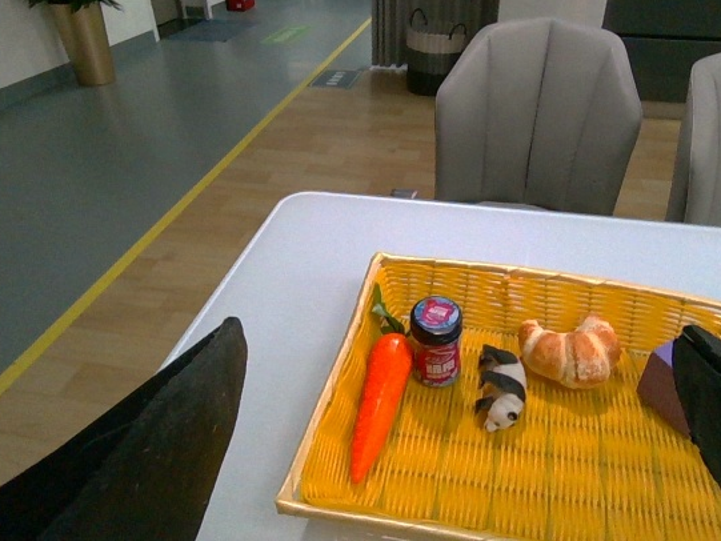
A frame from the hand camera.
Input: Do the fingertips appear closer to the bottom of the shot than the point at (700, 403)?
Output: no
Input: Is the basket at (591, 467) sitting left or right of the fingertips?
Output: right
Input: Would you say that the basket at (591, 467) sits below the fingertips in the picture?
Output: yes
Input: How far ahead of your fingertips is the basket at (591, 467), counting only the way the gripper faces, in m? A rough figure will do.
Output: approx. 0.20 metres
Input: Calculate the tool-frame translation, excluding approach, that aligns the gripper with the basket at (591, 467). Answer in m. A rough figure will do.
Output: 0.15 metres to the right; 0.32 metres down
